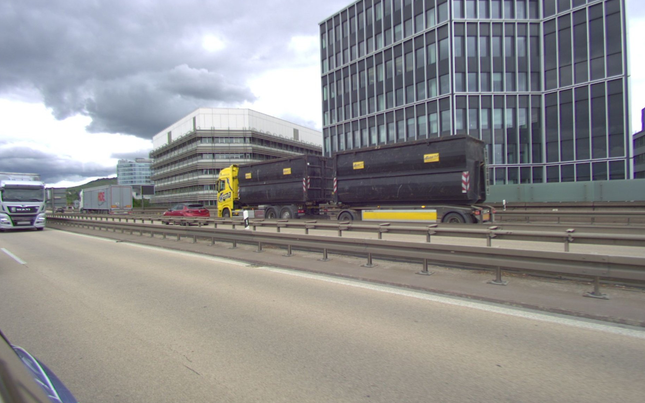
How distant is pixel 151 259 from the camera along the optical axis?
1040 cm

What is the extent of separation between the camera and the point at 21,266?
30.6 feet

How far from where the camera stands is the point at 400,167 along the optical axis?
49.2ft

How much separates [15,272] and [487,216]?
14107 millimetres

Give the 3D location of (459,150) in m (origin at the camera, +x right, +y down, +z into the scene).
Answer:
(5.17, -1.88, 13.20)

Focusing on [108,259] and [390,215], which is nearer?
[108,259]

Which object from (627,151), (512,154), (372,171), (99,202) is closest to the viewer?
(512,154)

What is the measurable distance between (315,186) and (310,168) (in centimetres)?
94

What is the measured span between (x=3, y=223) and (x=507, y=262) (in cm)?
2991

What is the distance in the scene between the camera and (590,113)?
38.7m

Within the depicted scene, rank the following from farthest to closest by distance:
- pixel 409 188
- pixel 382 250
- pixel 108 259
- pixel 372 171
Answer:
pixel 372 171 → pixel 409 188 → pixel 108 259 → pixel 382 250

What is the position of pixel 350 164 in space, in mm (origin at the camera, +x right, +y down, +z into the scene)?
(1554, -1990, 19180)

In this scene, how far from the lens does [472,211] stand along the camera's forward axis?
1302cm

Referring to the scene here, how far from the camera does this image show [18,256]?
11.5 metres

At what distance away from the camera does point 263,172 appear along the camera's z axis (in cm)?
2120

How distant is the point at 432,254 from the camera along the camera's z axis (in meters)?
6.34

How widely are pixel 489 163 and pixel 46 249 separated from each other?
1721 cm

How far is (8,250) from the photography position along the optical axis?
13270 mm

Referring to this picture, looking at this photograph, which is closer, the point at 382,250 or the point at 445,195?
the point at 382,250

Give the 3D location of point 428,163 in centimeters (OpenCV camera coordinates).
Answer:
(430, -149, 1416)

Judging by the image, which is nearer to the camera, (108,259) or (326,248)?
(326,248)

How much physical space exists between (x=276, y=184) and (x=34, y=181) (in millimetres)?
19776

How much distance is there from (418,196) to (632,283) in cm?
940
